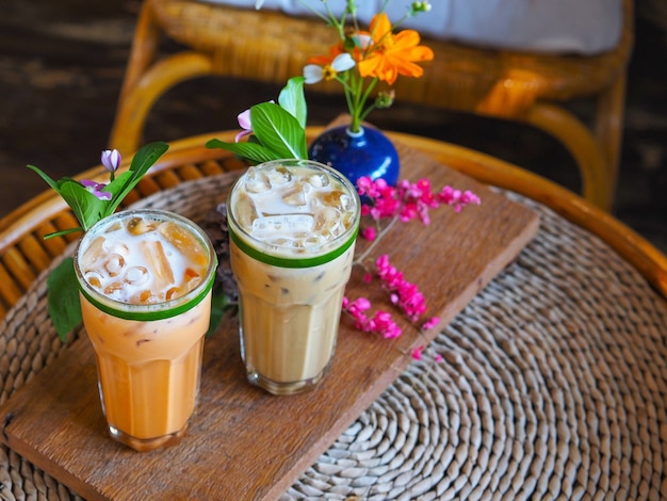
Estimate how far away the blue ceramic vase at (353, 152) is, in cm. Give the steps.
Endpoints: (308, 154), (399, 157)
Physical size ≈ 10.3 cm
Apparent size = √((399 − 308)² + (157 − 154)²) = 91 px
Focal length ≈ 910 px
Depth = focal length × physical size ÷ apparent size = 910 × 10.3 ÷ 91 = 103.0 cm
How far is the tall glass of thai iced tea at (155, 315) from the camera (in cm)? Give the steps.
Endpoints: (133, 210), (168, 441)
Physical size ≈ 19.5 cm
Apparent size = √((168 − 133)² + (441 − 210)²) = 234 px
Depth = focal length × physical size ÷ apparent size = 910 × 19.5 ÷ 234 = 75.8 cm
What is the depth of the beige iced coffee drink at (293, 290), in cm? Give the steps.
Endpoints: (293, 159), (293, 394)
Physical size ≈ 20.6 cm
Apparent size = 394 − 159 = 235 px
Depth = focal length × physical size ÷ apparent size = 910 × 20.6 ÷ 235 = 79.8 cm
